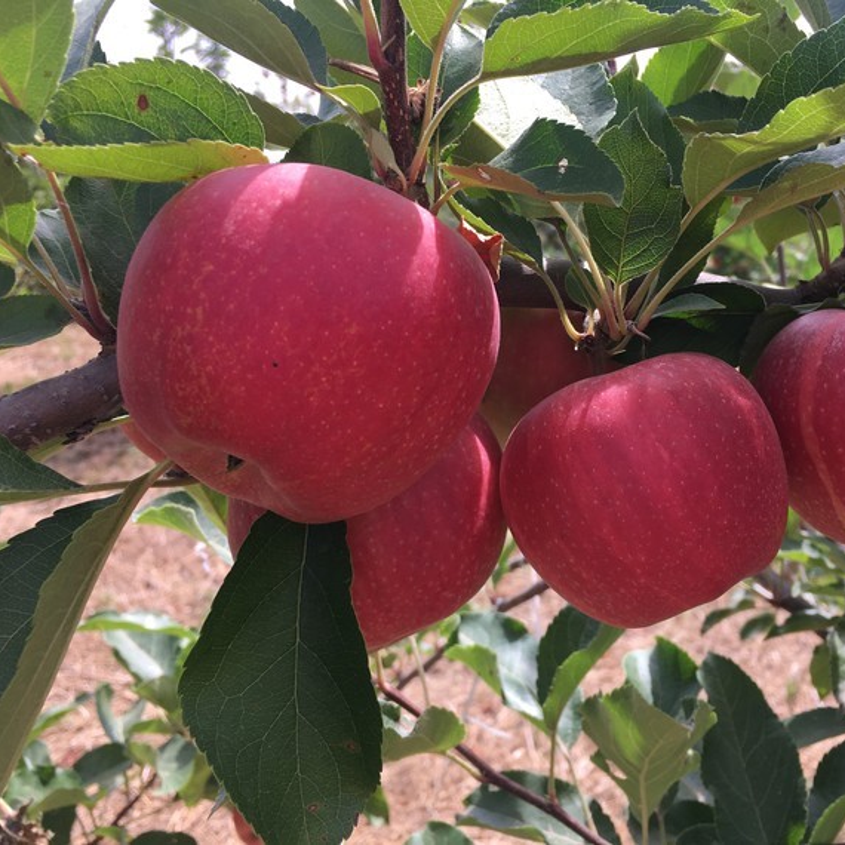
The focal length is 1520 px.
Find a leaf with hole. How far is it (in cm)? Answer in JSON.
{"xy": [151, 105], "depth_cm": 35.2}
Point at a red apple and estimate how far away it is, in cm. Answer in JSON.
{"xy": [304, 337], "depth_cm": 33.2}
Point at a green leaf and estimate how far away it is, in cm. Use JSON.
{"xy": [286, 685], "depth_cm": 36.7}
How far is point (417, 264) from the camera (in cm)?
34.3
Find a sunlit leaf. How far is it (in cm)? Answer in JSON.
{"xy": [143, 159], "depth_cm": 33.9}
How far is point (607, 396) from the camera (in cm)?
39.2
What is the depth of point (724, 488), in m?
0.387
